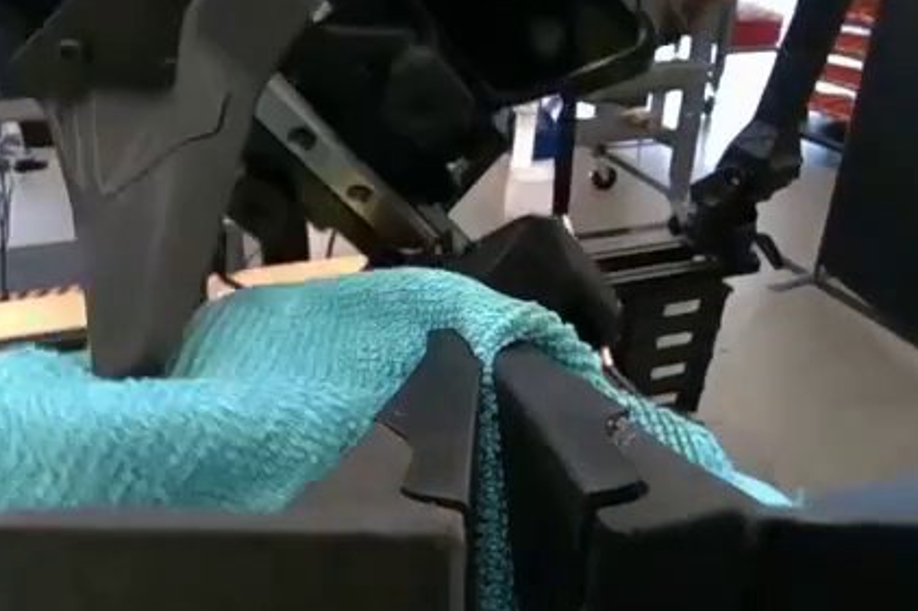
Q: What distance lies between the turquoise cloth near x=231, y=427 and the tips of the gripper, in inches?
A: 1.6 inches
